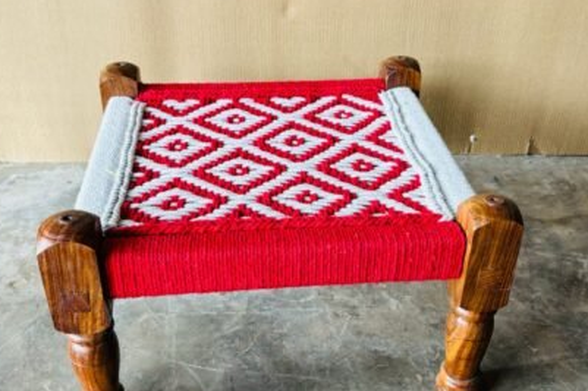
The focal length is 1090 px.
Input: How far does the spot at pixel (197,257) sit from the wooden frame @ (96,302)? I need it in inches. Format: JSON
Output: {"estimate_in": 4.5}
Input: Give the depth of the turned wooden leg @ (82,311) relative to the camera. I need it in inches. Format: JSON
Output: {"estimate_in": 44.8}
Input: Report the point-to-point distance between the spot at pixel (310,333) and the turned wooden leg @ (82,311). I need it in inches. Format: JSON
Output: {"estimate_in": 13.4}
